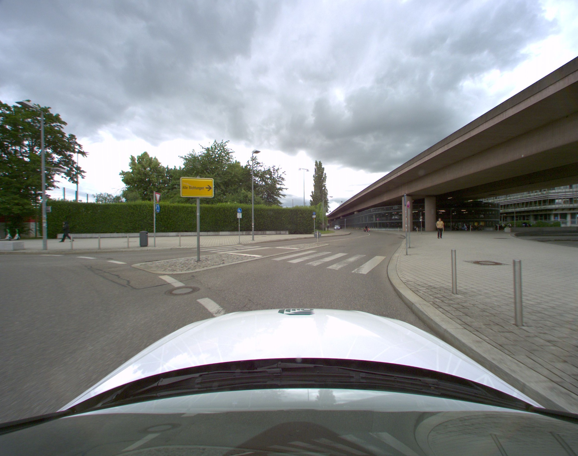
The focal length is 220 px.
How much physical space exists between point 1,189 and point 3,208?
3.17m

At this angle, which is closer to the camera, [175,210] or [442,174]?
[175,210]

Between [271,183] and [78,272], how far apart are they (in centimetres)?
2593

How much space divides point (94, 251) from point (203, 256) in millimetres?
7619

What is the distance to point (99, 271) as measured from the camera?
7168 mm

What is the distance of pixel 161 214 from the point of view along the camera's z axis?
25.5 metres

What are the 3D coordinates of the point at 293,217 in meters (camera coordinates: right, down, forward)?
(0.10, -1.31, 30.88)

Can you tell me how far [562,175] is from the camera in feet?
100

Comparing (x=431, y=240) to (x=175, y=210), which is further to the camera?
(x=175, y=210)

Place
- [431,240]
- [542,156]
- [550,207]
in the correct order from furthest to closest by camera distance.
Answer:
[550,207]
[542,156]
[431,240]

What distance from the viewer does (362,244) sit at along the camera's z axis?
1673 cm

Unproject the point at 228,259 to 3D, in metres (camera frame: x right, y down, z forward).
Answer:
(-2.88, 1.45, 9.63)

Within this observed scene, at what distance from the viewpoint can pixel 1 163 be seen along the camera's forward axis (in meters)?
21.1

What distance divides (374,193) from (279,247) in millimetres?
52806

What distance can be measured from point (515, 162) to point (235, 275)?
3107 centimetres

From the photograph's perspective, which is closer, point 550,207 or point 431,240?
point 431,240

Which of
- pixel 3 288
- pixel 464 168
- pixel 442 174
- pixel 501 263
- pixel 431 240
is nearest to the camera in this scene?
pixel 3 288

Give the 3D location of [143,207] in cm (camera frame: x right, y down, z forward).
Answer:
(-1715, -223, 2481)

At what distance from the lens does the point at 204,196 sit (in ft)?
30.4

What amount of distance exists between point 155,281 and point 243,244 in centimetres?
1173

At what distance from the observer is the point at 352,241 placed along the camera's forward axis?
1948cm

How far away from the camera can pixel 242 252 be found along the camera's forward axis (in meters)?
12.1

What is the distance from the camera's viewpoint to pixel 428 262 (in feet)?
26.7
